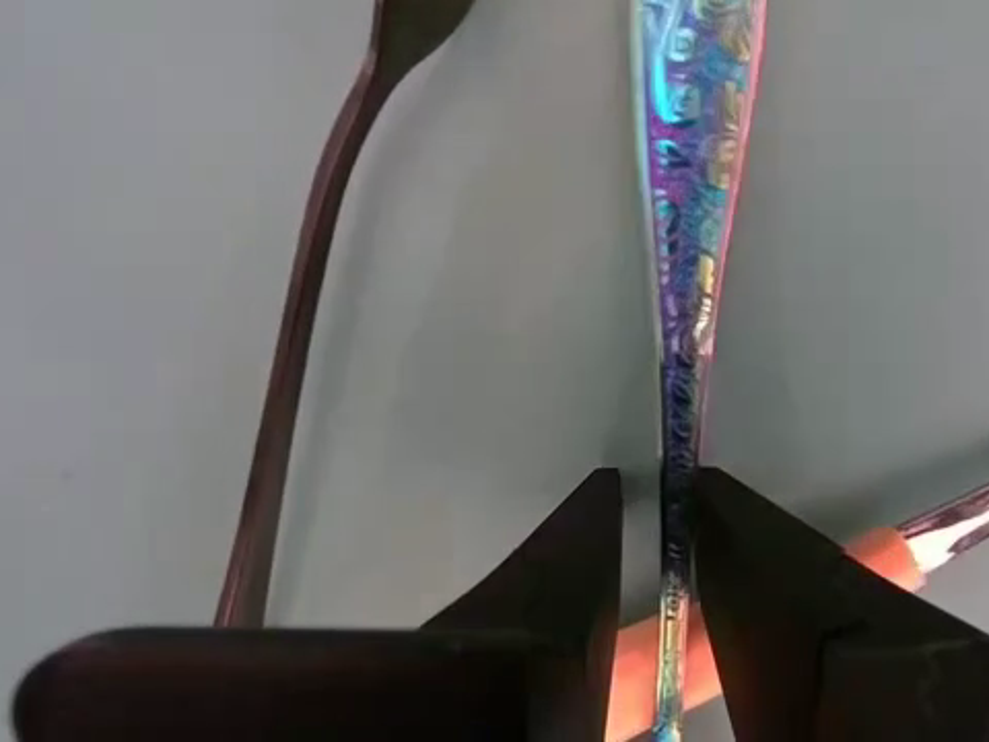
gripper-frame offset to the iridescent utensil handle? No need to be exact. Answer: Right 0 centimetres, then up 7 centimetres, then forward 0 centimetres
